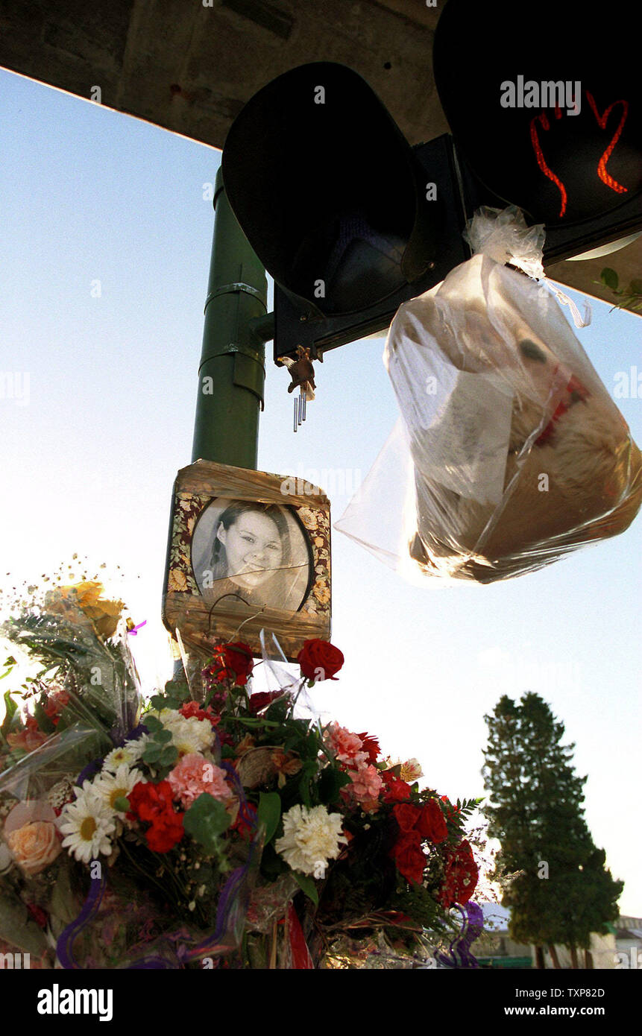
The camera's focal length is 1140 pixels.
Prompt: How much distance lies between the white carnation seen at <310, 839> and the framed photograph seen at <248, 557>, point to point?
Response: About 0.45 meters.

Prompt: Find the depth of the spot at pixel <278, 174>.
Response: Close to 1.52 meters.

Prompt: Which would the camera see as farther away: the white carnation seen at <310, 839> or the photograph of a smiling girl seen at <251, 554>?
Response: I think the photograph of a smiling girl.

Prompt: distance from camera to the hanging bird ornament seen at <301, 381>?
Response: Its depth is about 1.58 meters.

